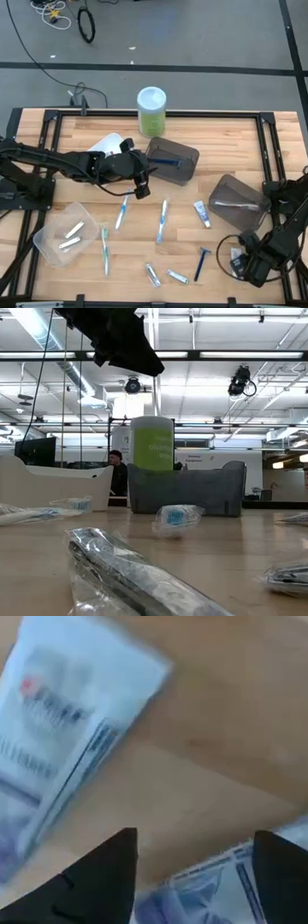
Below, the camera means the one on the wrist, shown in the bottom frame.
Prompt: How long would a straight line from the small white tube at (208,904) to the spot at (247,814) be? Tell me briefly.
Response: Between the small white tube at (208,904) and the spot at (247,814), the distance is 3.1 centimeters.

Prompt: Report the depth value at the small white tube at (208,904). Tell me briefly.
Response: The z-distance from the camera to the small white tube at (208,904) is 11.4 centimeters.

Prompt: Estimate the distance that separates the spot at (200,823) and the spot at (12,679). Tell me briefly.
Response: The spot at (12,679) lies at a distance from the spot at (200,823) of about 6.9 centimeters.

